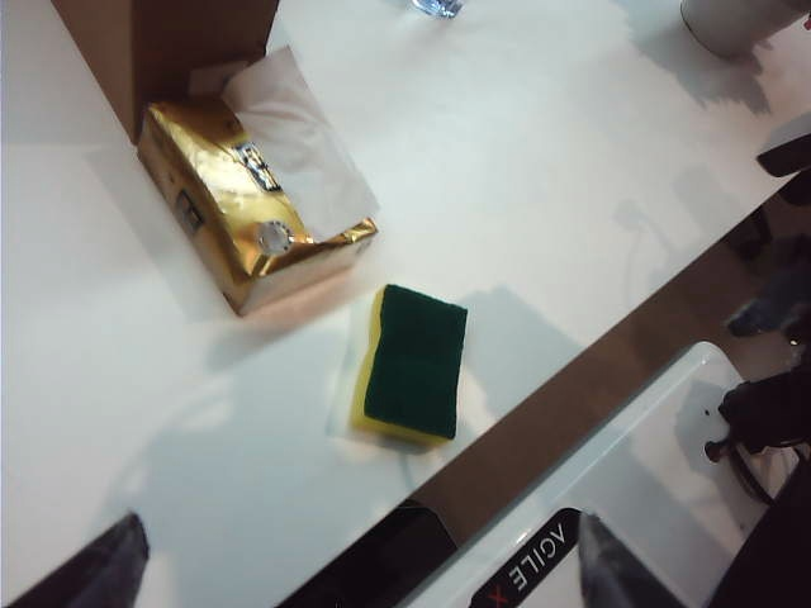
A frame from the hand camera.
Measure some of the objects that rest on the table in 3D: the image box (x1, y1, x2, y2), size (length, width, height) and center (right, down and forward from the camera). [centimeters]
1. gold tissue pack: [138, 98, 378, 315], [13.8, 10.2, 6.3], [-10.2, -7.2, 39.6] cm
2. green yellow sponge: [352, 285, 466, 443], [10.4, 7.1, 3.1], [0.2, 4.6, 41.6] cm

